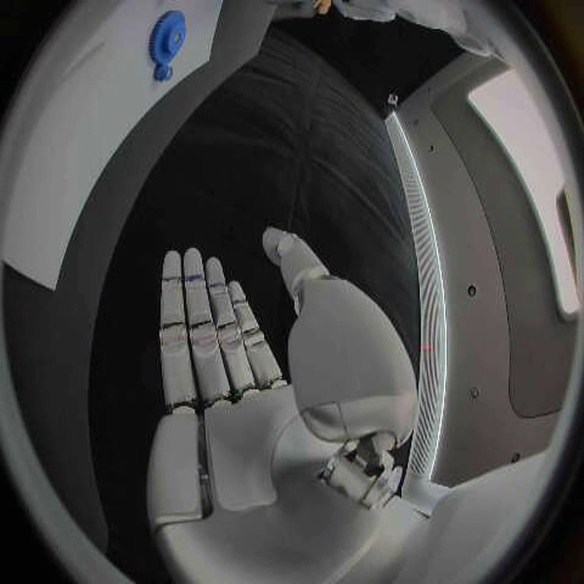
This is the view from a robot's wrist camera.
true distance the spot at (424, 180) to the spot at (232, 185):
197.0 cm
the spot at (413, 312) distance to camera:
95.9 cm
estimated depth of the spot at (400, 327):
87.2 cm
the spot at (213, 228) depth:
52.9 cm
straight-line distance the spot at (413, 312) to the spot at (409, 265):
27.4 cm
